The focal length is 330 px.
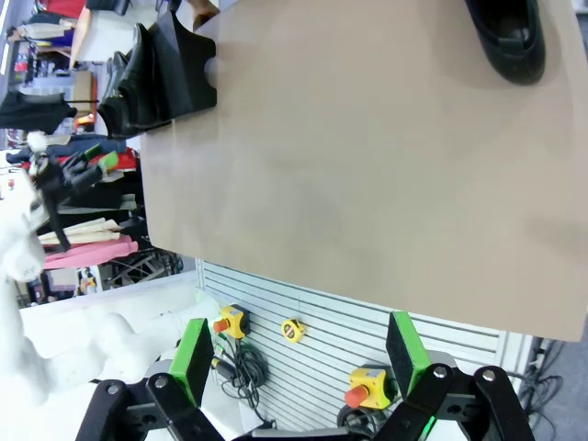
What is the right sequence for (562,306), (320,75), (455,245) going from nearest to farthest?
(562,306) < (455,245) < (320,75)

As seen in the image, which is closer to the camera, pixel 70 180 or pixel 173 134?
pixel 70 180

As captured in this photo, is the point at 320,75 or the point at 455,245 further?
the point at 320,75

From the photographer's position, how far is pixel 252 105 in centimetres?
61.1

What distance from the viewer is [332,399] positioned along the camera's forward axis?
778 millimetres

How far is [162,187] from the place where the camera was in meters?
0.966

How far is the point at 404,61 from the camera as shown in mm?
385

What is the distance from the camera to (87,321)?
1589 mm

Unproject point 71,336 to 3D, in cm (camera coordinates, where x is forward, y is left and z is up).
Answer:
(148.4, 124.8, -60.7)

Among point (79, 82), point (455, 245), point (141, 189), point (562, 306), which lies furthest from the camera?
point (79, 82)

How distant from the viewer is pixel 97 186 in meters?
1.694

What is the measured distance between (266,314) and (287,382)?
21.7 cm

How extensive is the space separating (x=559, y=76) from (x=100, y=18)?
142.62 inches

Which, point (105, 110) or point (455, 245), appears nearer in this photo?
point (455, 245)

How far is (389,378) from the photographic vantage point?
62.2cm

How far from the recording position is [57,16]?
2735 millimetres

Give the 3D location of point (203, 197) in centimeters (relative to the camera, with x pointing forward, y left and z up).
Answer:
(78.5, 22.4, 7.4)

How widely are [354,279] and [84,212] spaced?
174.7 centimetres

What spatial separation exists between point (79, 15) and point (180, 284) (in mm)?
3687

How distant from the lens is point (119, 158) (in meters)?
1.772

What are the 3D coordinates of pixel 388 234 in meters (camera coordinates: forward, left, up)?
(0.452, -0.129, -0.010)

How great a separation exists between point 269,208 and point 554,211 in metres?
0.471

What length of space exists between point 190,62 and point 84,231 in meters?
1.484
